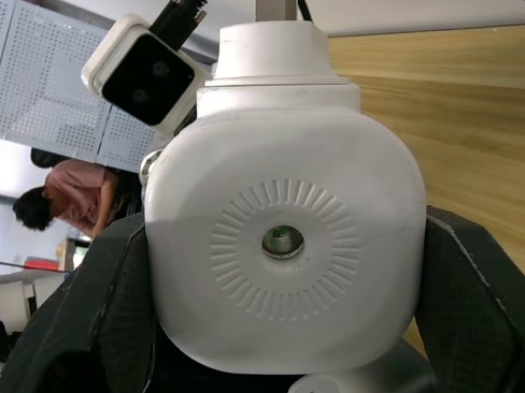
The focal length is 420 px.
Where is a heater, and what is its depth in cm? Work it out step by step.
Pixel: (286, 229)
Endpoints: (285, 20), (285, 373)
Size in pixels = 373 - 20 = 353 px
Physical size: about 7.4 cm
Depth = focal length * physical size / size in pixels = 420 * 7.4 / 353 = 8.8 cm
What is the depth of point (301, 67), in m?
0.088
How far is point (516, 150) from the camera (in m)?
0.319
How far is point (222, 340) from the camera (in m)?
0.087
